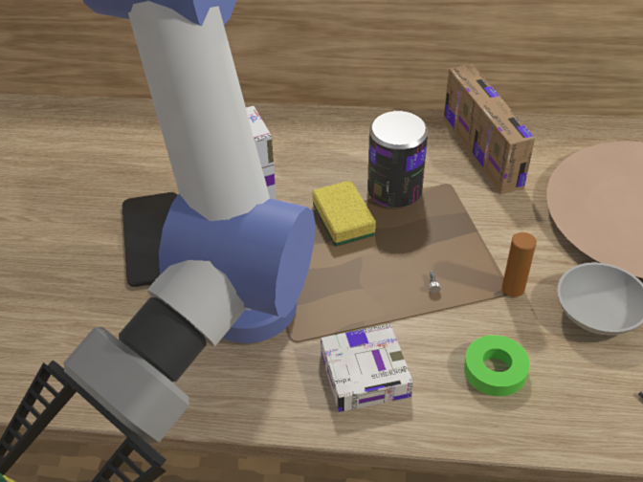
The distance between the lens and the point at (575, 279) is 40.2 inches.
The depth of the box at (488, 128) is 44.5 inches.
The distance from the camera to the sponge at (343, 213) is 42.8 inches.
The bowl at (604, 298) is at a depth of 40.0 inches.
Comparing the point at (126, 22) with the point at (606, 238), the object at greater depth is the point at (126, 22).
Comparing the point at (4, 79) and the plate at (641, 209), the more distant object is the point at (4, 79).
